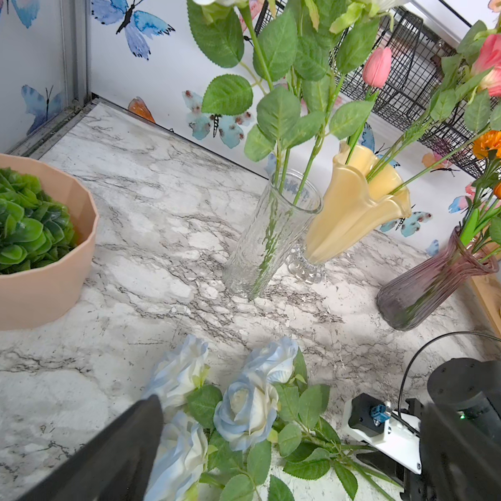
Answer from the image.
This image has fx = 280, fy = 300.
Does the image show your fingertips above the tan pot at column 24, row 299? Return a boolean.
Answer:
false
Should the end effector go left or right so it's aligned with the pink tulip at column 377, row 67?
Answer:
right
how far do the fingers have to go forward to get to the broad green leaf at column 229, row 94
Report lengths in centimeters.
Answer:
23.2 centimeters
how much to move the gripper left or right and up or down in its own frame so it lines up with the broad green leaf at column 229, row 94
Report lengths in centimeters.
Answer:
left: 5.6 centimeters / up: 9.5 centimeters
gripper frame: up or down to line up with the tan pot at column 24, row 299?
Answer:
down
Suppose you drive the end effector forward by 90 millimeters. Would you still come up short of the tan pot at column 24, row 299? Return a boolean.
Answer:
true
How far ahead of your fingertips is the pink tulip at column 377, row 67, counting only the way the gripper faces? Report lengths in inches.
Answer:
14.6 inches
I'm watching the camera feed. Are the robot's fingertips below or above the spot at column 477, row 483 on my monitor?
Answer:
above
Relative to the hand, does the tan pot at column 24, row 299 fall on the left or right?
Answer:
left
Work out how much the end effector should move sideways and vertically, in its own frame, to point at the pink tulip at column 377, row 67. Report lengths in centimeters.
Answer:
right: 11.4 centimeters / up: 12.8 centimeters
